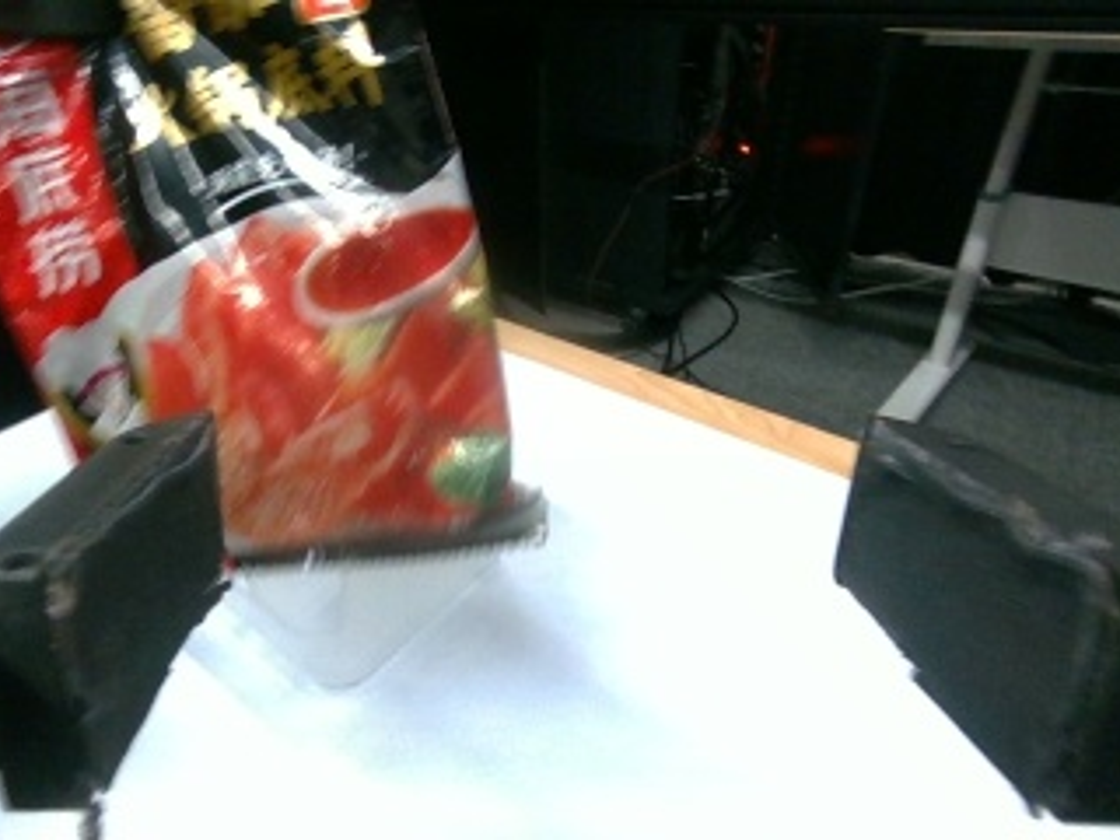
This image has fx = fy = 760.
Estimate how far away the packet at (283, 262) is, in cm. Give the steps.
Physical size: about 13.5 cm
Edges: (7, 320), (473, 223)
Size in the image = sqrt((473 - 7)^2 + (320 - 223)^2) = 476 px
Depth = focal length * physical size / size in the image = 760 * 13.5 / 476 = 21.6 cm
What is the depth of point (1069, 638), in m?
0.06
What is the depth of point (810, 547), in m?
0.41
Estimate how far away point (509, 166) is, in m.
1.55
